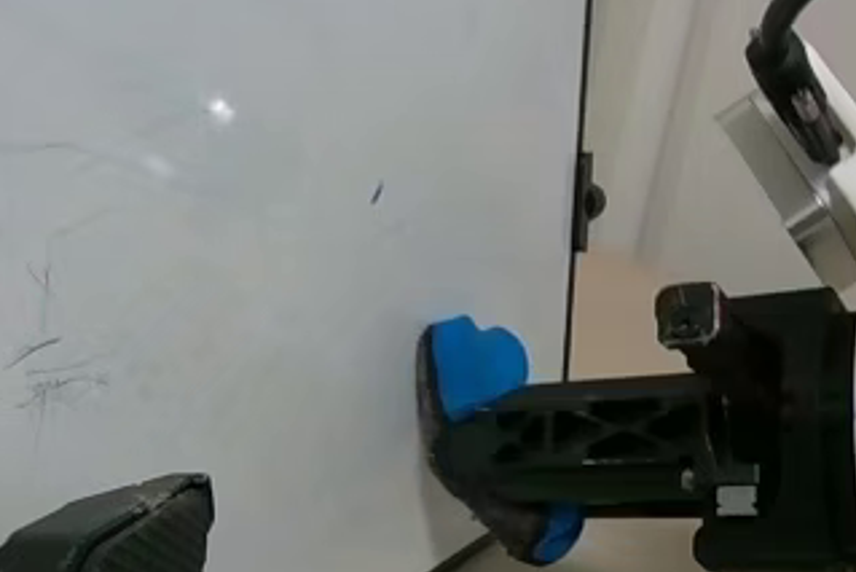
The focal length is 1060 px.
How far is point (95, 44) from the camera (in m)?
0.153
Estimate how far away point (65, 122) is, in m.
0.150
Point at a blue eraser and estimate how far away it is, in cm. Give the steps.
Position in the image: (481, 363)
Opposite edges: (465, 317), (491, 402)
Size in pixels = √((491 - 465)² + (402 - 317)²) = 89 px
True size ≈ 2.1 cm
Depth = focal length · true size / size in pixels = 1060 · 2.1 / 89 = 25.0 cm
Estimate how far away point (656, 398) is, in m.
0.219
